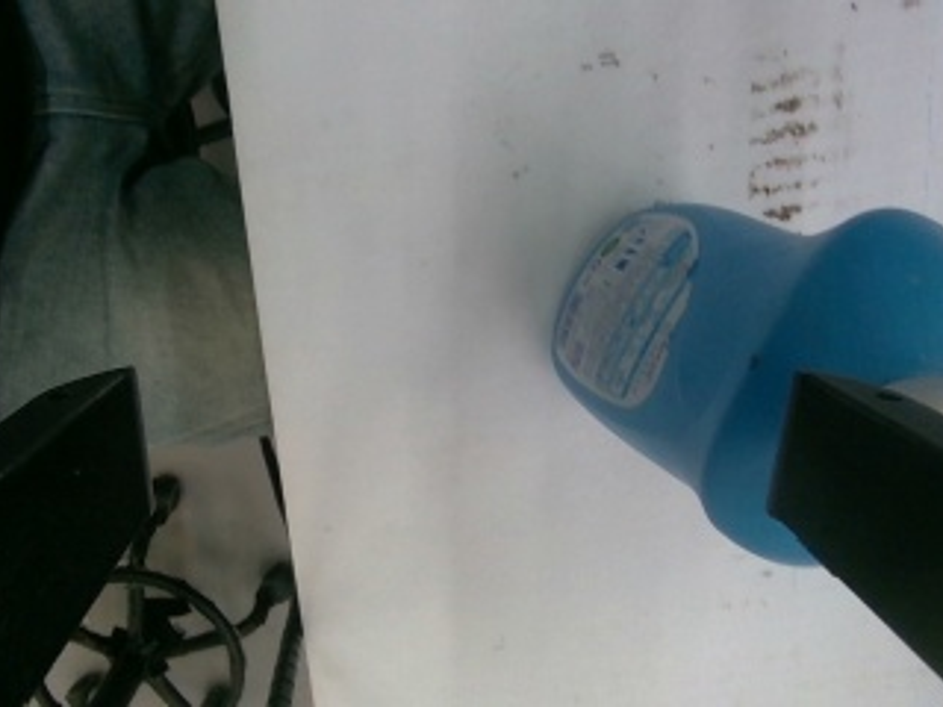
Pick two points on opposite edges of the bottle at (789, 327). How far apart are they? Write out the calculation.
Real span ≈ 8.1 cm
Edges: (657, 460), (905, 212)
Span in pixels = √((905 − 657)² + (460 − 212)²) = 351 px
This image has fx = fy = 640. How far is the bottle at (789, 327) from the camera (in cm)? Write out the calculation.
Depth = focal length × real span ÷ span in pixels = 640 × 8.1 ÷ 351 = 14.8 cm
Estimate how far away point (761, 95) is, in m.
0.272
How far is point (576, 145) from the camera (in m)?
0.277
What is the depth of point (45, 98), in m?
0.356
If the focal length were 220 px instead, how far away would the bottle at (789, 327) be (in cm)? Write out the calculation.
Depth = focal length × real span ÷ span in pixels = 220 × 8.1 ÷ 351 = 5.1 cm
